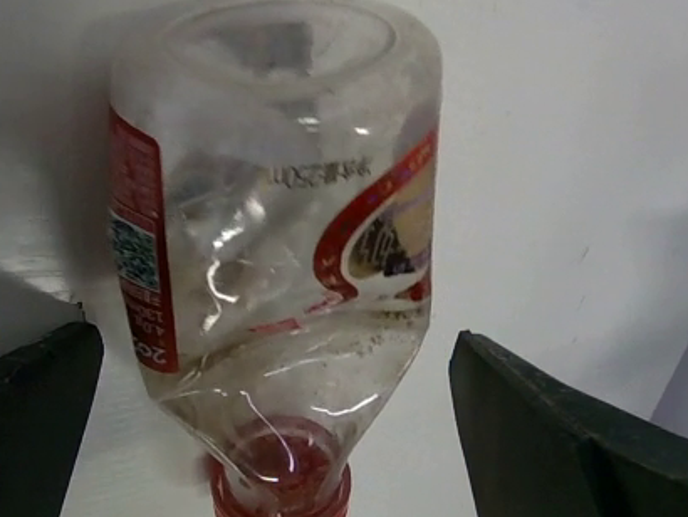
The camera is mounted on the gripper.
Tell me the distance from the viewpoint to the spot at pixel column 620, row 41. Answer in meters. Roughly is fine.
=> Approx. 0.26 meters
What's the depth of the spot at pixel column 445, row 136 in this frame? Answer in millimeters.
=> Approx. 210 millimeters
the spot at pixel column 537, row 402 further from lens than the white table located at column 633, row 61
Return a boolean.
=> False
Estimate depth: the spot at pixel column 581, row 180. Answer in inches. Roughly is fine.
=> Approx. 11 inches
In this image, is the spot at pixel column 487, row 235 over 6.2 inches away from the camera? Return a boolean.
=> True
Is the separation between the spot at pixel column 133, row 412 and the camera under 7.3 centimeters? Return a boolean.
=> False
